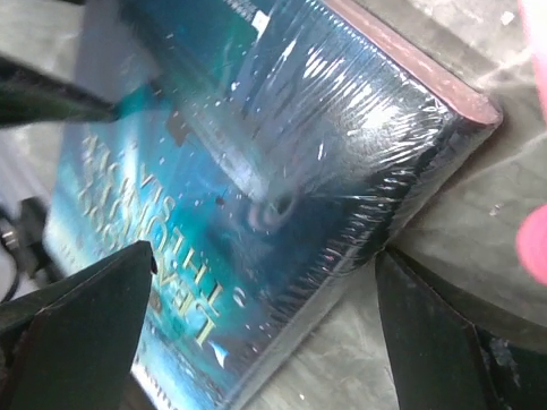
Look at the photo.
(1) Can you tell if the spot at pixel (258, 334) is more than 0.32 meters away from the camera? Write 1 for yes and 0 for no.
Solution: 0
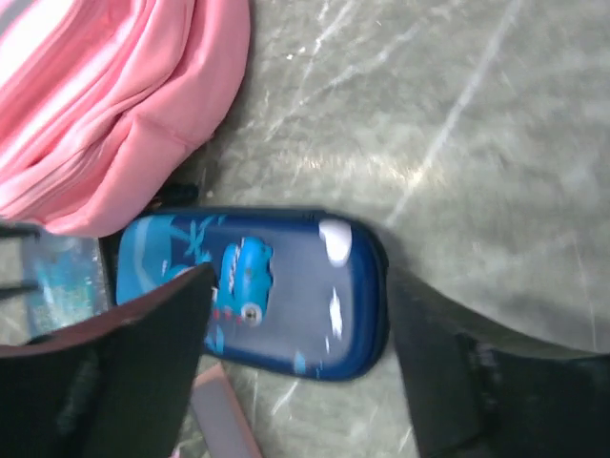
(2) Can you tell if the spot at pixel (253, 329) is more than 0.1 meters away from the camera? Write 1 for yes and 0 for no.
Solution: 1
